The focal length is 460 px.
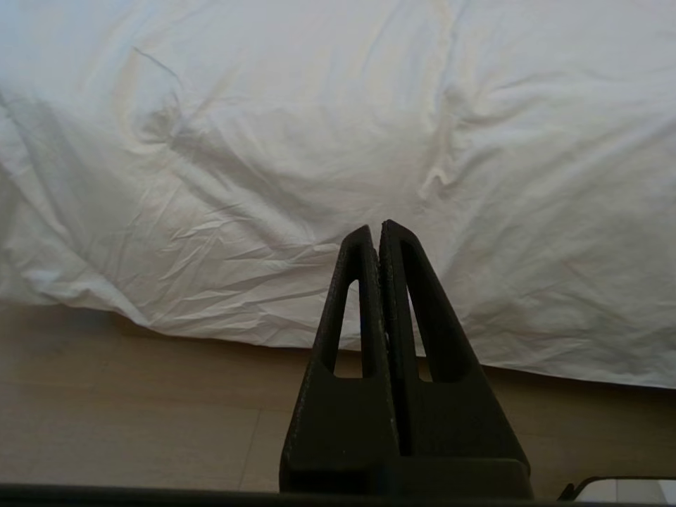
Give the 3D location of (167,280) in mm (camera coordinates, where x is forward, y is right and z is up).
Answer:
(580, -213, -34)

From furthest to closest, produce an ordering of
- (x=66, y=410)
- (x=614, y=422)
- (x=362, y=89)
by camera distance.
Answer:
(x=66, y=410) → (x=614, y=422) → (x=362, y=89)

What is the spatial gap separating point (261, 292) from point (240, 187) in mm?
133

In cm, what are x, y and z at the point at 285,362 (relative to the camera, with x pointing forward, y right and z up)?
(88.7, -10.1, -20.9)

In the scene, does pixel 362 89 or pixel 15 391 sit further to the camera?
pixel 15 391

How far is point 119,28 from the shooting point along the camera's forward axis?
57.1 centimetres

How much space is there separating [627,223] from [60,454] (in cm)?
91.8

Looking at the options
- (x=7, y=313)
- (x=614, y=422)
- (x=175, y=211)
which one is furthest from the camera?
(x=7, y=313)

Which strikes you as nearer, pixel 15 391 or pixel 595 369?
pixel 595 369

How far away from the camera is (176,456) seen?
0.78m

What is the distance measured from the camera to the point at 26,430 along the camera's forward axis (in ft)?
2.74

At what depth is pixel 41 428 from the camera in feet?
2.74

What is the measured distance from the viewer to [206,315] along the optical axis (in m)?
0.60

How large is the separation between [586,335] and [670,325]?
81 mm

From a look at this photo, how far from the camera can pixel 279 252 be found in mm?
536

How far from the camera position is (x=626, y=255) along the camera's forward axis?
0.46 meters

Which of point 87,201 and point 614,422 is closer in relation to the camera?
point 87,201

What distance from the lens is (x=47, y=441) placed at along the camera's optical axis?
81.7 cm

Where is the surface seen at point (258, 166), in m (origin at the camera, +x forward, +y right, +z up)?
(0.500, -0.085, 0.093)

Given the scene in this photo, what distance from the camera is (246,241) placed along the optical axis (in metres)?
0.54

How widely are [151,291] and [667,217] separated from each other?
1.894ft

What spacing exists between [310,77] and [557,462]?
0.68m

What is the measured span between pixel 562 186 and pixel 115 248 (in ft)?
1.66
